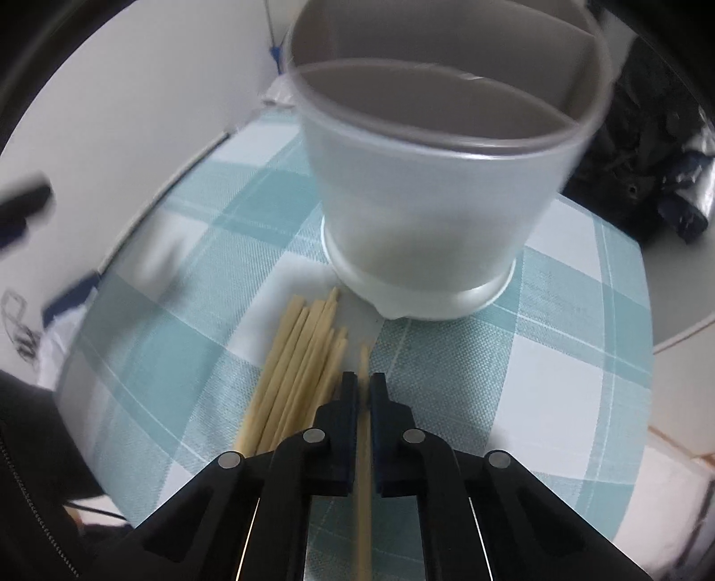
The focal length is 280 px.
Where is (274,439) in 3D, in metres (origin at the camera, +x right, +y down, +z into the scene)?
(-0.043, 0.061, 0.114)

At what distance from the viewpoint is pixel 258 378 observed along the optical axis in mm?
130

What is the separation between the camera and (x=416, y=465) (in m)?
0.067

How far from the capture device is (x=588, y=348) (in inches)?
5.13

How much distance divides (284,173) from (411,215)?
0.167 m

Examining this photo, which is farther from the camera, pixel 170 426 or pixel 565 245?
pixel 565 245

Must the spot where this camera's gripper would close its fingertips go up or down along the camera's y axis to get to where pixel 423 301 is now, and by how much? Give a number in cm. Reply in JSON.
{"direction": "up", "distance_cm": 4.0}

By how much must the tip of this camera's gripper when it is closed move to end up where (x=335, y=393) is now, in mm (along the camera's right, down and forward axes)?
(-15, 4, -1)

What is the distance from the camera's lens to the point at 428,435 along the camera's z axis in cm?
7.4

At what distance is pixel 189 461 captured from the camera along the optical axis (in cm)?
10.8

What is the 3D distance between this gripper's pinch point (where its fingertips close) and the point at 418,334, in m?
0.036

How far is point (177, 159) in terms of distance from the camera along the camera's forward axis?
70.7 centimetres

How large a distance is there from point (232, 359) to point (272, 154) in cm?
18.1

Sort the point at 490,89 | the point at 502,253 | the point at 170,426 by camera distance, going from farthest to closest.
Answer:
the point at 170,426 → the point at 502,253 → the point at 490,89

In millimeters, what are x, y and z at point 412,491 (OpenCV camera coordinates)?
(13, 50, 63)

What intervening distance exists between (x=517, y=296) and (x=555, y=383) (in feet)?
0.186

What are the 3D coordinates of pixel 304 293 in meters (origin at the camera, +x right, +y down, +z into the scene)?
(-0.033, -0.009, 0.150)

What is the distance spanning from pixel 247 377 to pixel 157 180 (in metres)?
0.984

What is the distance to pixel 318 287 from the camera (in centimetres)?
15.2

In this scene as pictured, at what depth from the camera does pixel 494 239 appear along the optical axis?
80 mm

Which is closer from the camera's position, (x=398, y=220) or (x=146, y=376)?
(x=398, y=220)

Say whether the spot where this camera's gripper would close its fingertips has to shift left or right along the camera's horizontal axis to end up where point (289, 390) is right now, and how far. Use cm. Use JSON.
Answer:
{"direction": "left", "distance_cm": 3.7}

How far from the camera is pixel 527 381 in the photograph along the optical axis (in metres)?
0.126

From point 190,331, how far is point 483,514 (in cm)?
16.6

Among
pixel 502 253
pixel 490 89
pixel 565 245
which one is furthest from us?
pixel 565 245

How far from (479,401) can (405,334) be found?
0.052 meters
